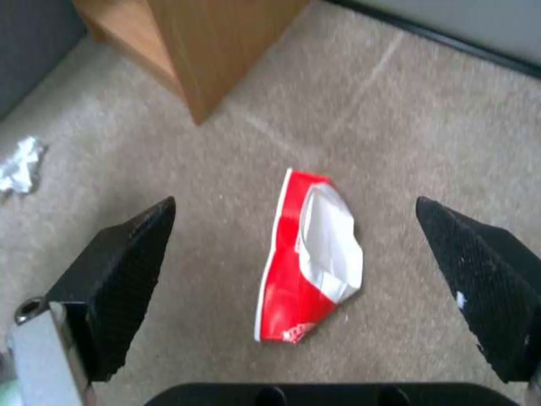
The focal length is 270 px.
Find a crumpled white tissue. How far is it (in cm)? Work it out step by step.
Pixel: (21, 165)
Edges: (14, 194), (27, 137)
Size in the image = √((27 − 14)² + (194 − 137)²) = 58 px
Physical size ≈ 11.1 cm
Depth = focal length × physical size ÷ size in the image = 270 × 11.1 ÷ 58 = 51.7 cm
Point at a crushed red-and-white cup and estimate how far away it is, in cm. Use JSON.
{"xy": [306, 260], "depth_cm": 25.9}
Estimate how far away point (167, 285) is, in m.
0.352
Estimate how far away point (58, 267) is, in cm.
39.8
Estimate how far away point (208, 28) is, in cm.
39.2
